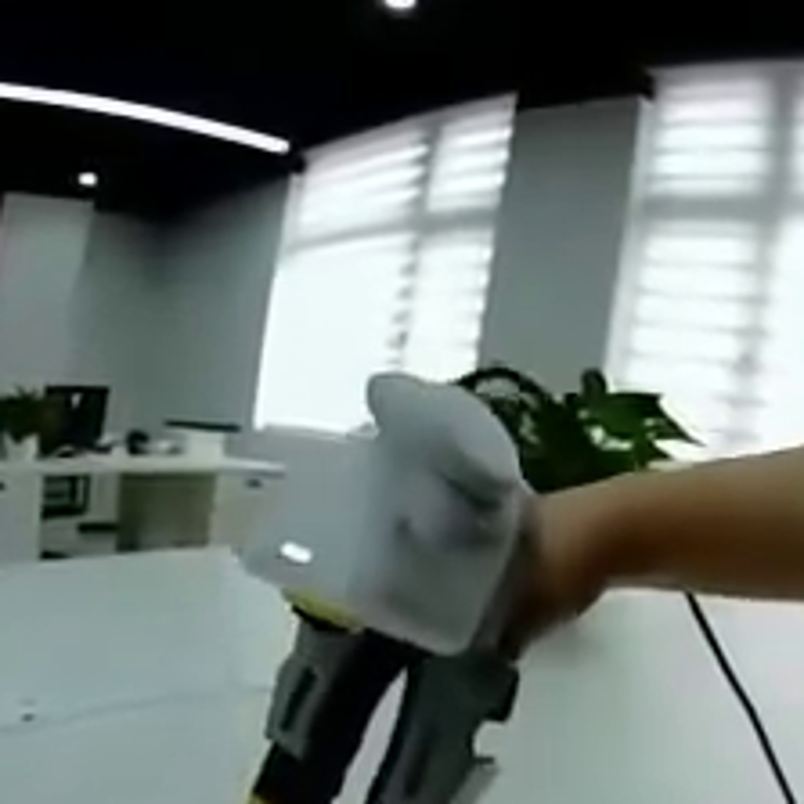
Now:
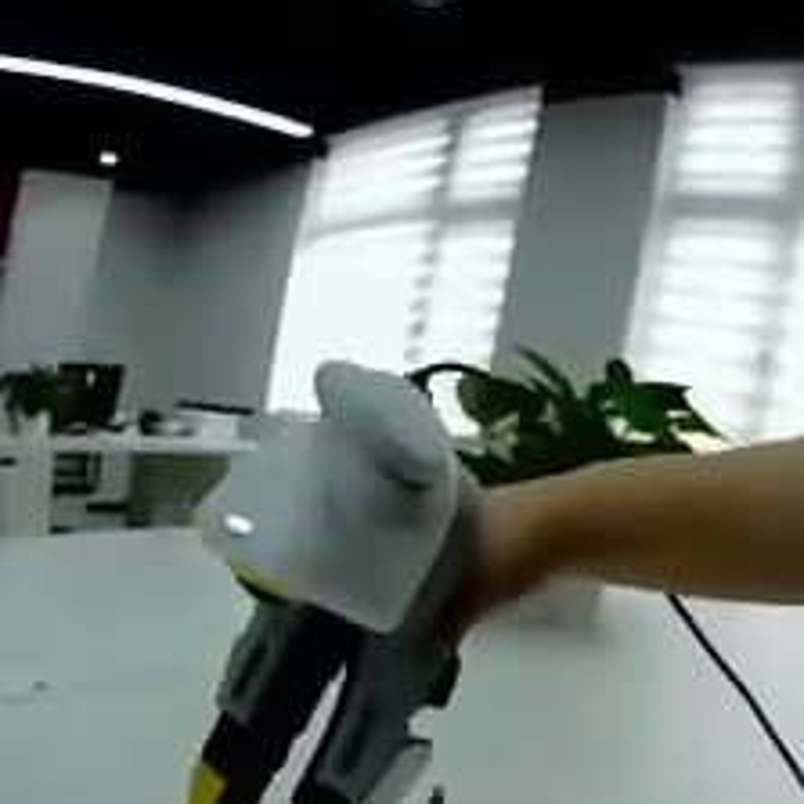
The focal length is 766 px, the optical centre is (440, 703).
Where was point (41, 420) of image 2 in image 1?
[29, 443]
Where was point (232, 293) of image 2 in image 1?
[215, 311]
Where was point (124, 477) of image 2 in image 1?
[113, 498]
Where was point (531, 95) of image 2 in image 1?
[506, 103]
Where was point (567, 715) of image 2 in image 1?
[555, 726]
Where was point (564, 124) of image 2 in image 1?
[538, 130]
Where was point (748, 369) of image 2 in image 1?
[730, 371]
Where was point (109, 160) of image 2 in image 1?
[89, 181]
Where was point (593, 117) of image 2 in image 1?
[567, 122]
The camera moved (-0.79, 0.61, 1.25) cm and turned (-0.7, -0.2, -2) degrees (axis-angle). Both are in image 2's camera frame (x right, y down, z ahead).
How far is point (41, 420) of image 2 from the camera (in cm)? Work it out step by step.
In image 1: (29, 443)
Lens distortion: too large to triangulate
Depth: about 285.6 cm
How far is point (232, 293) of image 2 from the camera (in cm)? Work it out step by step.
In image 1: (215, 311)
Lens distortion: too large to triangulate
Depth: about 432.4 cm
